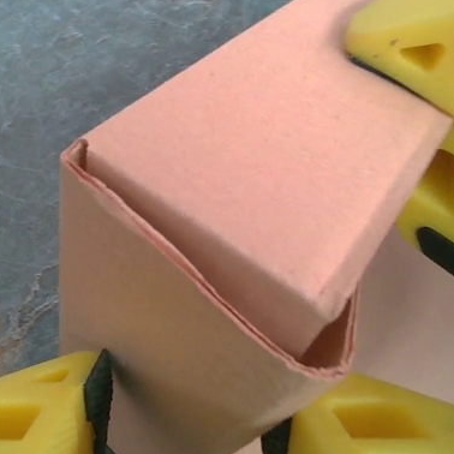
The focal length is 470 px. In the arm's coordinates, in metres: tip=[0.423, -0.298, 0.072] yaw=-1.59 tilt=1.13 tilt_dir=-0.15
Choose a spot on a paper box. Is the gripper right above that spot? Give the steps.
Paper box: at (257, 161)
Going straight down, the gripper lands at: (183, 372)
Offset right in the image ≈ -0.002 m
Offset up in the image ≈ 0.014 m
Image right, in the arm's axes = (cos(yaw), sin(yaw)) = (cos(-1.59), sin(-1.59)) = (-0.019, -1.000)
Image up, in the arm's axes = (-sin(yaw), cos(yaw)) = (1.000, -0.019)
Move = offset right * image right + offset up * image up = -0.002 * (-0.019, -1.000) + 0.014 * (1.000, -0.019) = (0.014, 0.002) m
New position = tip + move = (0.423, -0.298) + (0.014, 0.002) = (0.437, -0.296) m
Length of the move = sqrt(0.014^2 + 0.002^2) = 0.014 m
Lined up (within 0.02 m)? 0.014 < 0.02, so yes
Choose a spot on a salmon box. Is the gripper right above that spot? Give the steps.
Salmon box: at (280, 113)
Going straight down, the gripper lands at: (183, 372)
Offset right in the image ≈ 0.003 m
Offset up in the image ≈ 0.024 m
Image right, in the arm's axes = (cos(yaw), sin(yaw)) = (cos(-1.59), sin(-1.59)) = (-0.019, -1.000)
Image up, in the arm's axes = (-sin(yaw), cos(yaw)) = (1.000, -0.019)
Move = offset right * image right + offset up * image up = 0.003 * (-0.019, -1.000) + 0.024 * (1.000, -0.019) = (0.024, -0.003) m
New position = tip + move = (0.423, -0.298) + (0.024, -0.003) = (0.447, -0.301) m
Length of the move = sqrt(0.024^2 + (-0.003)^2) = 0.024 m
Lined up (within 0.02 m)? 0.024 >= 0.02, so no
